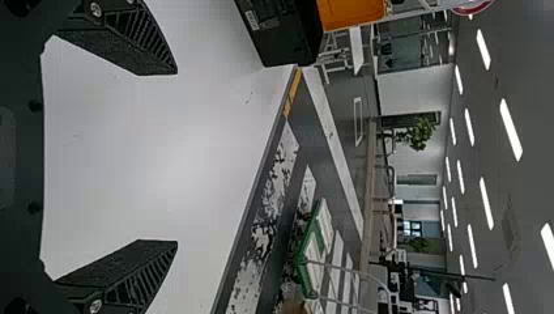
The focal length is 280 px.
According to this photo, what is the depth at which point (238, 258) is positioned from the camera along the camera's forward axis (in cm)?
197.7

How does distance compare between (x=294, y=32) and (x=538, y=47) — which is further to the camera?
(x=538, y=47)

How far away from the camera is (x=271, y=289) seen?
2.40m

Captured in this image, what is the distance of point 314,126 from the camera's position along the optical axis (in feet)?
12.18

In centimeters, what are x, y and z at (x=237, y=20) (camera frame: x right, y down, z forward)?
(-10.8, -33.0, 68.8)

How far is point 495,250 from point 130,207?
746.3cm

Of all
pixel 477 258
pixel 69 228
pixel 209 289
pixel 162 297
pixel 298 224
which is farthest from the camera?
pixel 477 258

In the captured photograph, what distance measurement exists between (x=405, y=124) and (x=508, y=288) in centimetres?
553.3

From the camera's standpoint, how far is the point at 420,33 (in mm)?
8235

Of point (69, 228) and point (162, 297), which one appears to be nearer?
point (69, 228)

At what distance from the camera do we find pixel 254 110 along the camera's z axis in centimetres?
74.6

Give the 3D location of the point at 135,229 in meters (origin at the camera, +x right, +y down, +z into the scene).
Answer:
(-0.211, 0.107, 0.408)

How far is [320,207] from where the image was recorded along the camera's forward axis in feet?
10.17

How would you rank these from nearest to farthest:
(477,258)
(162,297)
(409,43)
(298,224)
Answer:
(162,297) < (298,224) < (477,258) < (409,43)

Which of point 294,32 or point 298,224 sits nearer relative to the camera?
point 294,32

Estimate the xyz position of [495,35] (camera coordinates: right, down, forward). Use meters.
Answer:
(4.193, -2.341, 5.499)

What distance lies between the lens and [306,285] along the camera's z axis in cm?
261.7

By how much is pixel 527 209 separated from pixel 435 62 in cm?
545.1

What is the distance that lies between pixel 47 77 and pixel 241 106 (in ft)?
1.34

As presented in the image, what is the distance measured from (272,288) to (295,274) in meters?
0.54

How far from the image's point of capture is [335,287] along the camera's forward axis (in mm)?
4304

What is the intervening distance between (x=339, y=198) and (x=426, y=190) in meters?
6.81

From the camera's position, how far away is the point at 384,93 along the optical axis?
938.2cm
